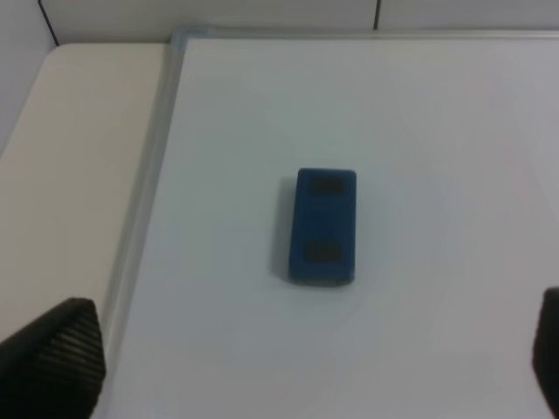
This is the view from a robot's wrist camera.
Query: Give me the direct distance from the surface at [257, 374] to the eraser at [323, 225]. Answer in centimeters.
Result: Approx. 13.5 centimetres
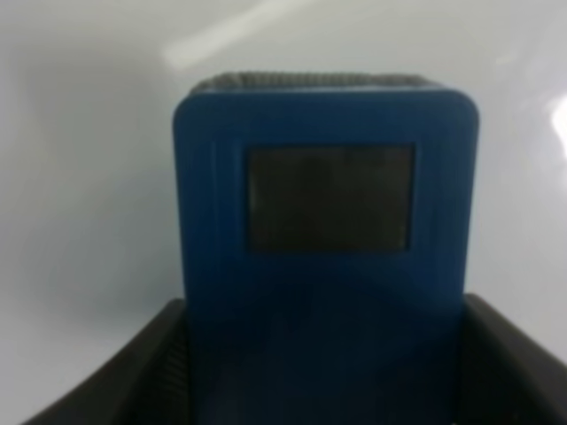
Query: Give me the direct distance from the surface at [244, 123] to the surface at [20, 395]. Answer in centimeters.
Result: Approx. 14.8 centimetres
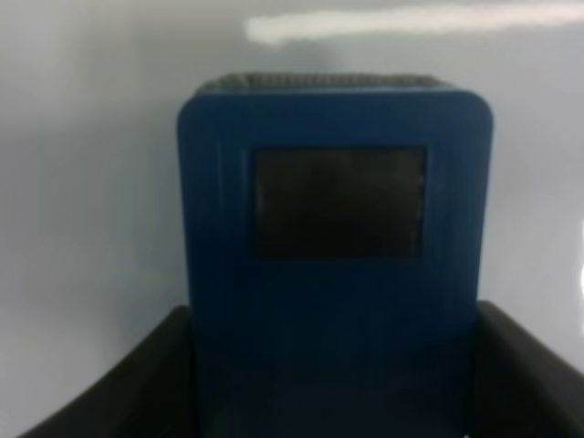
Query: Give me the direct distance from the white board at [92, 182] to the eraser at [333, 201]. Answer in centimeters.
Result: Approx. 6.4 centimetres
